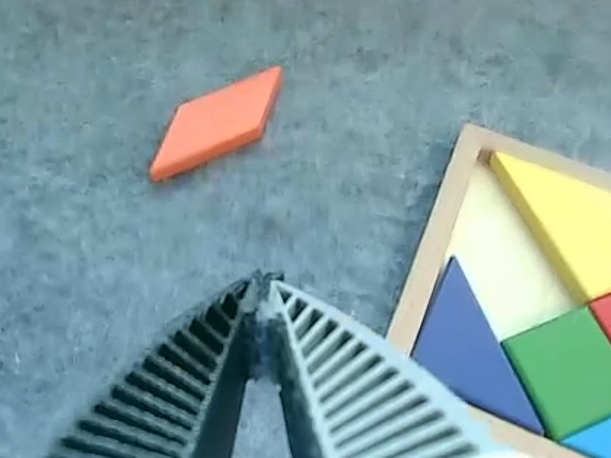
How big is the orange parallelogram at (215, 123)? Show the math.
Actual size ~ 5.7 cm
Edge pixels: (156, 150), (277, 97)
Size in pixels = sqrt((277 - 156)**2 + (150 - 97)**2) = 132 px
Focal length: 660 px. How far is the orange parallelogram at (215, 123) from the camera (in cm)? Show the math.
Depth = focal length * actual size / size in pixels = 660 * 5.7 / 132 = 28.5 cm
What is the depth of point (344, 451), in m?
0.09
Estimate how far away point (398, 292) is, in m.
0.24
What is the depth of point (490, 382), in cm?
22.0
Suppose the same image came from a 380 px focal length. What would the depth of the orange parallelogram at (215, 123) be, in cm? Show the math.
Depth = focal length * actual size / size in pixels = 380 * 5.7 / 132 = 16.4 cm
